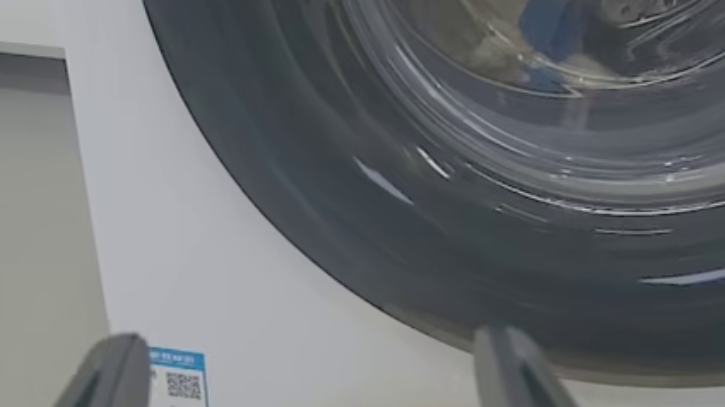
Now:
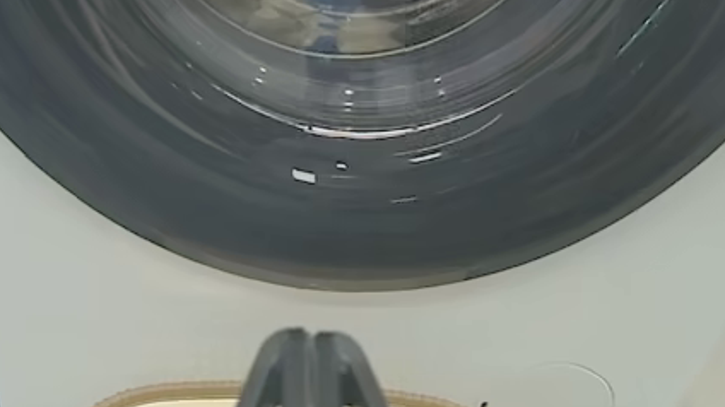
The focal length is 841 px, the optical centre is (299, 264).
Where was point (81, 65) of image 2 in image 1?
[313, 109]
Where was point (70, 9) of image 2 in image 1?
[306, 55]
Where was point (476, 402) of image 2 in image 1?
out of view
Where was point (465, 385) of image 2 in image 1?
out of view
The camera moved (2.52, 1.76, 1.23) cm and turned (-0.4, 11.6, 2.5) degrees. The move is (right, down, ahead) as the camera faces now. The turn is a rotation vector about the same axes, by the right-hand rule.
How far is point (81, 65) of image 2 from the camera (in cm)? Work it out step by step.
In image 1: (313, 109)
Lens distortion: small
Corrected for the turn = (313, 109) rotated by (0.4, -11.6, -2.5) degrees = (134, 103)
Disparity in x = 134 − 81 = 53 px
Pixels from centre = 134 − 299 = -165 px
Depth = (focal length × move right − pixels from centre × move ahead) ÷ disparity = (841 × 2.52 − (-165) × 1.23) ÷ 53 = (2119.32 − (-202.95)) ÷ 53 = 2322.27 ÷ 53 = 43.8 cm
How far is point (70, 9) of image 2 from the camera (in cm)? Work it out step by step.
In image 1: (306, 55)
Lens distortion: small
Corrected for the turn = (306, 55) rotated by (0.4, -11.6, -2.5) degrees = (124, 48)
Disparity in x = 124 − 70 = 54 px
Pixels from centre = 124 − 299 = -175 px
Depth = (focal length × move right − pixels from centre × move ahead) ÷ disparity = (841 × 2.52 − (-175) × 1.23) ÷ 54 = (2119.32 − (-215.25)) ÷ 54 = 2334.57 ÷ 54 = 43.2 cm
